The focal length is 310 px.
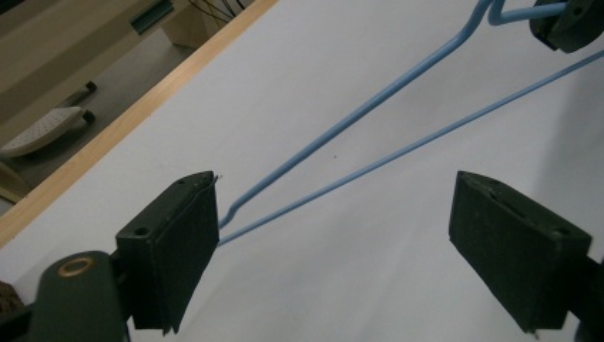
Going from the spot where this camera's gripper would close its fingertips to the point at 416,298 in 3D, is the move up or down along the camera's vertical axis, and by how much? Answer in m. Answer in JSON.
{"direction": "down", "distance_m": 0.075}

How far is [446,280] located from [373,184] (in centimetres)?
9.0

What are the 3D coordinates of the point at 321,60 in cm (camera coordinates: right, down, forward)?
(2.3, -13.7, 38.3)

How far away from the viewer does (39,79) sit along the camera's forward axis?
1.089 meters

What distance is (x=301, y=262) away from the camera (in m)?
0.234

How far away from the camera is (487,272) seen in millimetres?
82

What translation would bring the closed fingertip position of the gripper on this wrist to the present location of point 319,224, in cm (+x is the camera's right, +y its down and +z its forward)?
(0.4, 3.5, 13.5)

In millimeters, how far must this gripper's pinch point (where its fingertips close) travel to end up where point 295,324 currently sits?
136

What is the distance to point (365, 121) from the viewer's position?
0.302 meters

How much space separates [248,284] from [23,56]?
1.299m

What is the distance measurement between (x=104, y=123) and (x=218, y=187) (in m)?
1.547

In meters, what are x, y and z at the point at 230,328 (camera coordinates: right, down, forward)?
(-0.051, 0.112, 0.218)

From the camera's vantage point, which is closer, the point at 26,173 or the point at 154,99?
the point at 154,99

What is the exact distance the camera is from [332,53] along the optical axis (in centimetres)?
38.5

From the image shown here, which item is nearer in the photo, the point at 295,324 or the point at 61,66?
the point at 295,324

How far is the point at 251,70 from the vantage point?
16.17 inches

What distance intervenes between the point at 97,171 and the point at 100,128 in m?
1.383

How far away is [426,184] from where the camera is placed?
24.4 cm

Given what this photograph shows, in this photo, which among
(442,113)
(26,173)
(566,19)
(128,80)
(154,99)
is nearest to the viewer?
(566,19)

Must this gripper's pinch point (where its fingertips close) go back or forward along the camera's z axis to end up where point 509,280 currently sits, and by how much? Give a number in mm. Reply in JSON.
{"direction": "back", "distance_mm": 40}

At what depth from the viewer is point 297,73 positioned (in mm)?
380

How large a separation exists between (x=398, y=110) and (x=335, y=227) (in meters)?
0.135

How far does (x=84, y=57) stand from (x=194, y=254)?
4.725 feet

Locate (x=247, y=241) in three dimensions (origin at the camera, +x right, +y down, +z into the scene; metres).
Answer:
(-0.046, 0.059, 0.257)

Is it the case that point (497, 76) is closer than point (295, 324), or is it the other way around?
point (295, 324)

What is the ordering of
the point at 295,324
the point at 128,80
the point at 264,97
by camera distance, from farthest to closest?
the point at 128,80 → the point at 264,97 → the point at 295,324

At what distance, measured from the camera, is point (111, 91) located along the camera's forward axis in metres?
1.714
